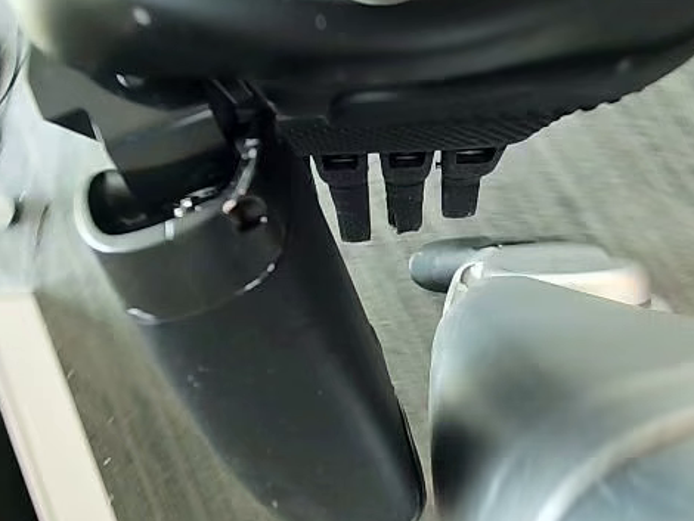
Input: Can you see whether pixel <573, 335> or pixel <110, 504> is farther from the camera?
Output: pixel <110, 504>
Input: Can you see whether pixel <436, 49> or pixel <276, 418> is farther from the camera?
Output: pixel <276, 418>
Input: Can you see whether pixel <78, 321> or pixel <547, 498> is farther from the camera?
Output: pixel <78, 321>
